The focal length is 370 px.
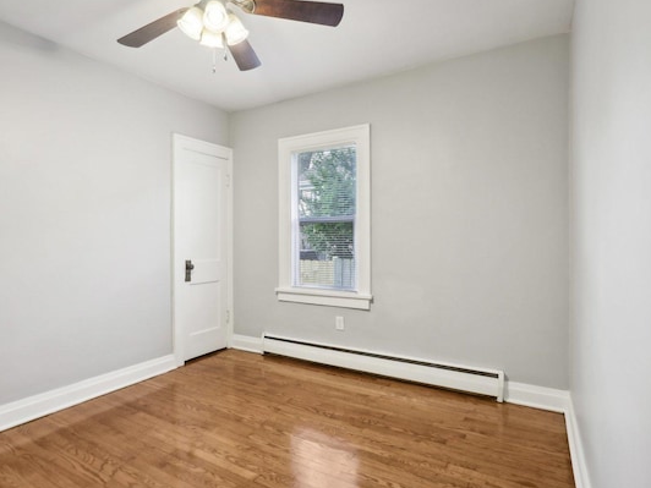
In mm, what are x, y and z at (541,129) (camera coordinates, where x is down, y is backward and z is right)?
(-847, -2771, 1584)

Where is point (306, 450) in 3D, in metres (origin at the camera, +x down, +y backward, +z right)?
(1.22, -2.17, -0.12)

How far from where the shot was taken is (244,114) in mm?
4225

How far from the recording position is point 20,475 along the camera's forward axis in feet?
6.34

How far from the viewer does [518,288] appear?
112 inches

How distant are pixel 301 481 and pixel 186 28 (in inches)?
98.8

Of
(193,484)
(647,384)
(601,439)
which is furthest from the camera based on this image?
(193,484)

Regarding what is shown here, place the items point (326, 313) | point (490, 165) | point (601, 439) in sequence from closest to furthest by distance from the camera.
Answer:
point (601, 439), point (490, 165), point (326, 313)

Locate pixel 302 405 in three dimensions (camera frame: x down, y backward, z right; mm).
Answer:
(1225, -2784, -176)

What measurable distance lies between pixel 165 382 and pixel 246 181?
7.34 feet

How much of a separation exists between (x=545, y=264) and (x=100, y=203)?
3.52 metres

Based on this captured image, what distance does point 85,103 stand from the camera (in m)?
2.90

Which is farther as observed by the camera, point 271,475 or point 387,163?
point 387,163

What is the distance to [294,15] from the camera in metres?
1.99

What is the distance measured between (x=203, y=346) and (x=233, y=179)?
1.92 meters

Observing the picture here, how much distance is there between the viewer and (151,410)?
269cm

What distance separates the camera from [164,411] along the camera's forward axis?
8.74ft

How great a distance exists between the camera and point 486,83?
9.74 feet

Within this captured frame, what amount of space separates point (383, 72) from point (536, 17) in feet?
3.93

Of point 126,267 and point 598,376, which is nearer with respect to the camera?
point 598,376

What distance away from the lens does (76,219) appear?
2834 millimetres

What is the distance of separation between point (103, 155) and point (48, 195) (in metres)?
0.56

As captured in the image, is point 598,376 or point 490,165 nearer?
point 598,376
